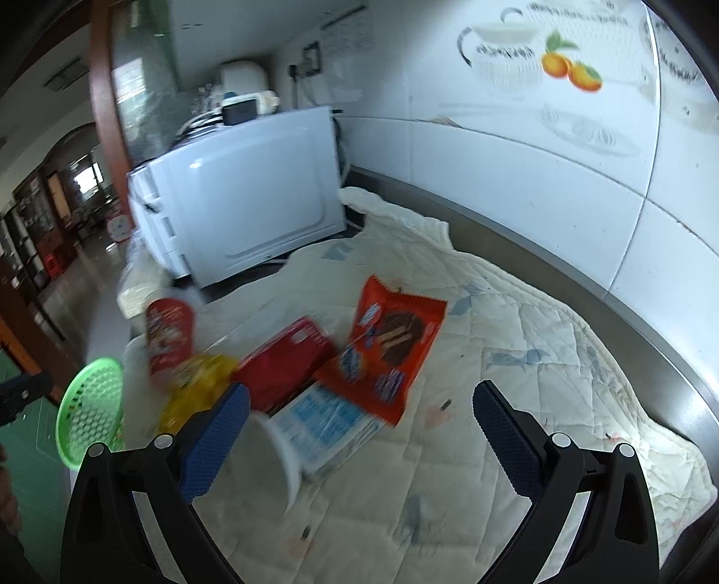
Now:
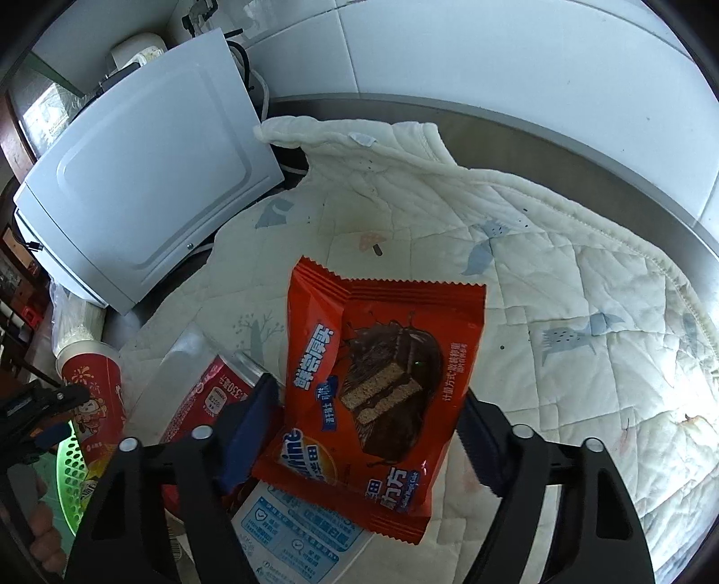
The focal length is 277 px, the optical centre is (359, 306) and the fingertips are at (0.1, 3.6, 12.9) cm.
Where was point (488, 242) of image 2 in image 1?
[469, 297]
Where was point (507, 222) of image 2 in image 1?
[478, 285]
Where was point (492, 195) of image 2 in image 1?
[469, 267]
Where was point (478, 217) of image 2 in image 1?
[463, 281]
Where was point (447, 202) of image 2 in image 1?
[447, 269]
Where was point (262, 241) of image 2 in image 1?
[325, 268]
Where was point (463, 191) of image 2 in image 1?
[455, 263]
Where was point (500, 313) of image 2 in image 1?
[467, 339]
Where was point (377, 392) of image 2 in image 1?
[393, 336]
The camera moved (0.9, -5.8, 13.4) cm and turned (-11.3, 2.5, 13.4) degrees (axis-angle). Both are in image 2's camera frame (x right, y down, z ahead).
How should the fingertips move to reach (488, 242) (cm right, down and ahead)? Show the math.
In image 1: (469, 297)
Lens distortion: too large to triangulate
Depth: about 20.9 cm
Right of the camera: about 10.8 cm
Down from the camera: about -5.3 cm
From the fingertips = (right, down, depth) - fingertips = (10.8, -5.3, 20.9) - (0.1, 3.6, 12.9) = (10.7, -8.9, 8.0) cm
Between the fingers? no
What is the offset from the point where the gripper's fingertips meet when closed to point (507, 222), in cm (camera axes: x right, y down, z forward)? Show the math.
In image 1: (478, 285)
Lens distortion: too large to triangulate
Depth: about 16.6 cm
Right of the camera: about 10.3 cm
Down from the camera: about -5.8 cm
From the fingertips = (right, down, depth) - fingertips = (10.3, -5.8, 16.6) - (0.1, 3.6, 12.9) = (10.2, -9.4, 3.7) cm
Between the fingers? no
